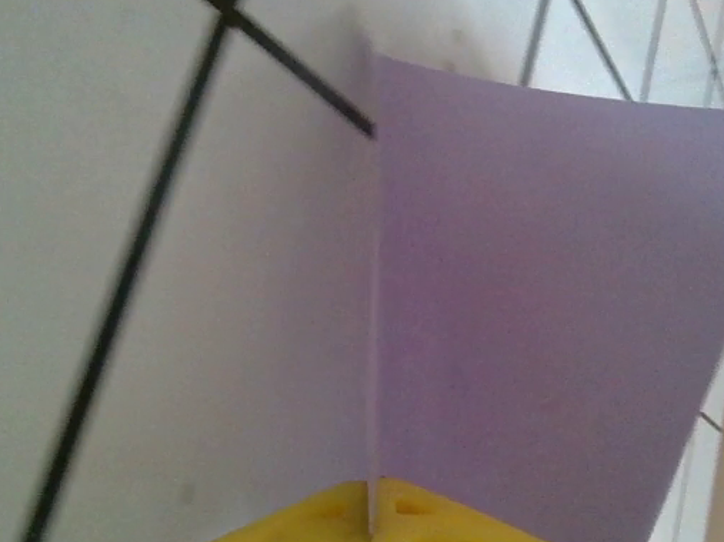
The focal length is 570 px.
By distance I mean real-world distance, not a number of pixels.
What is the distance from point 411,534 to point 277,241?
65mm

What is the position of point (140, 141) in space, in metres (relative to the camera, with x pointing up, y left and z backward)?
(0.021, 0.037, -0.094)

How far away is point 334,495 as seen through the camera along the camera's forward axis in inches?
3.24

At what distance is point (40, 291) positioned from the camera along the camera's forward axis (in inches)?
3.29

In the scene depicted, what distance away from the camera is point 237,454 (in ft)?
0.361

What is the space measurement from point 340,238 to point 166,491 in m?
0.064

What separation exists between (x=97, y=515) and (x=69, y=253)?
43 mm

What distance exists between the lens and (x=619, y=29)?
0.797 ft

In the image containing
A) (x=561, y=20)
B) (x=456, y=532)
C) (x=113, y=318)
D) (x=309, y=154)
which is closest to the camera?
(x=456, y=532)

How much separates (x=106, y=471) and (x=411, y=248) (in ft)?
0.268

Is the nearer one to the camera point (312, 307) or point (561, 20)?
point (312, 307)

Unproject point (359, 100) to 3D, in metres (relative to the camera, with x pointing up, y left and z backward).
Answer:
(0.039, 0.001, -0.132)

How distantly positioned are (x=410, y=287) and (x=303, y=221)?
0.108 feet

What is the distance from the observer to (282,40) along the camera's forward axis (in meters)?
0.115

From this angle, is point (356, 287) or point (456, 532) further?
point (356, 287)

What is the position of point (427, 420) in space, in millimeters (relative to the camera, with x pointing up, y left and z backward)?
(-36, -16, -135)

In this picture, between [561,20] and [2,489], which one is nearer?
[2,489]

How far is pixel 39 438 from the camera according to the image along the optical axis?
84 millimetres

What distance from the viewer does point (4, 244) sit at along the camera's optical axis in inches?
3.15

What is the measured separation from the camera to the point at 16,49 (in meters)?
0.081

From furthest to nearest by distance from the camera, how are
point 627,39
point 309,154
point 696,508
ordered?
point 696,508 > point 627,39 > point 309,154

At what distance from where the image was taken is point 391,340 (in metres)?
0.137

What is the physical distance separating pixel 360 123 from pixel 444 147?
2.2 cm
